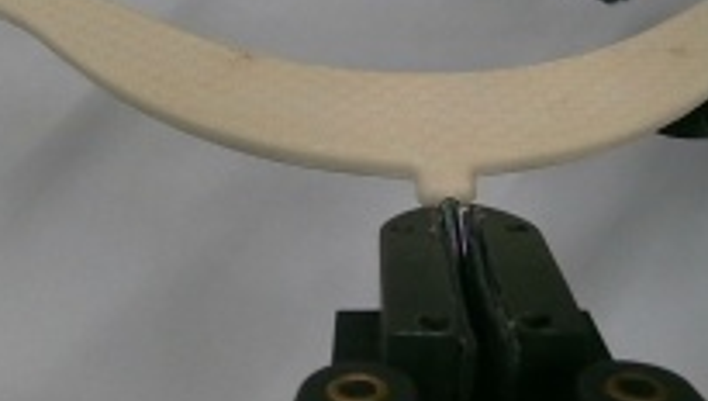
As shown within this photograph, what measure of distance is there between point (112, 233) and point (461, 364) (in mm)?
112

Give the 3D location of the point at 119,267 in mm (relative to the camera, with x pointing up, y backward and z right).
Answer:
(-15, -163, -51)

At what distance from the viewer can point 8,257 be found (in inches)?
6.44

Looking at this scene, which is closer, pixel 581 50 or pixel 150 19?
pixel 150 19

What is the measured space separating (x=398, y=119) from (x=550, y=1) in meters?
0.112

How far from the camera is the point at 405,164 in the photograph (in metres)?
0.094

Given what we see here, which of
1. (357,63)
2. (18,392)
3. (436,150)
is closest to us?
(436,150)

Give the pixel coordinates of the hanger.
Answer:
(388,105)

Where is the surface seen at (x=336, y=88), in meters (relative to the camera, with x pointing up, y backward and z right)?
(0.014, -0.097, -0.002)

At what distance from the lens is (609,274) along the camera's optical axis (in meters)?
0.164

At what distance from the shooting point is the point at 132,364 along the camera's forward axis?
155 millimetres

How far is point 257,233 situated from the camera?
165 mm

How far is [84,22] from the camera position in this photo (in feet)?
0.346

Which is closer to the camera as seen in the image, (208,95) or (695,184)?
(208,95)

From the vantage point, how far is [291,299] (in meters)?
0.160

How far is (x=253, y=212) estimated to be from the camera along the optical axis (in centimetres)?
16.7

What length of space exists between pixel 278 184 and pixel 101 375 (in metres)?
0.055
